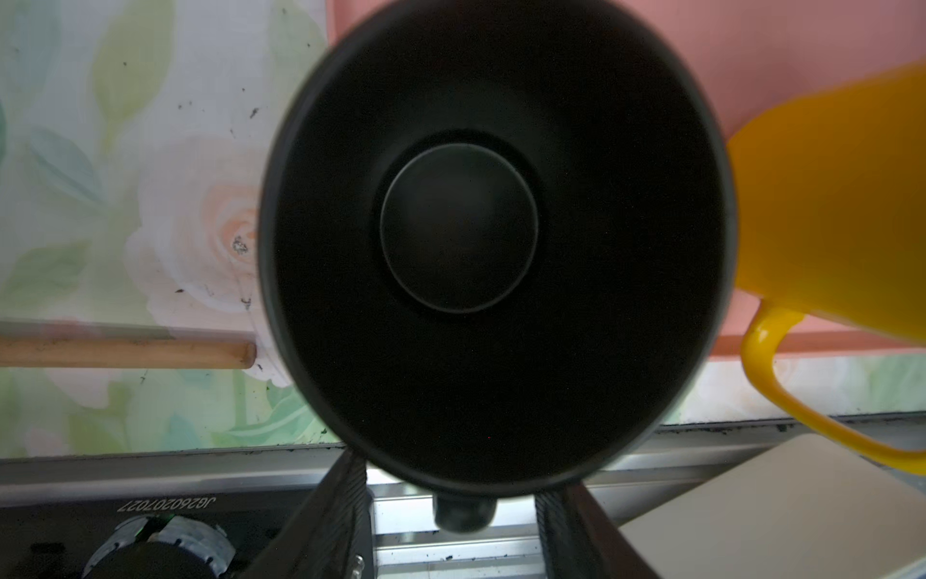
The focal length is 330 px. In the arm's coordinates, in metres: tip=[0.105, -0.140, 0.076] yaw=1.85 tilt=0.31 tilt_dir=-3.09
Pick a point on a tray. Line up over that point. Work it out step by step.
Tray: at (742, 36)
Going straight down, the gripper lands at: (438, 365)
Gap right in the picture ~ 0.130 m
Gap up in the picture ~ 0.139 m
Picture right, in the arm's axes = (cos(yaw), sin(yaw)) = (cos(1.85), sin(1.85)) = (-0.276, 0.961)
Picture up, in the arm's axes = (-sin(yaw), cos(yaw)) = (-0.961, -0.276)
Move = gap right * picture right + gap up * picture up = 0.130 * (-0.276, 0.961) + 0.139 * (-0.961, -0.276) = (-0.169, 0.087) m
Target = tip + move = (0.105, -0.140) + (-0.169, 0.087) = (-0.064, -0.053) m
Length of the move = sqrt((-0.169)**2 + 0.087**2) = 0.190 m
Lined up to begin with (within 0.02 m)? 0.190 >= 0.02, so no
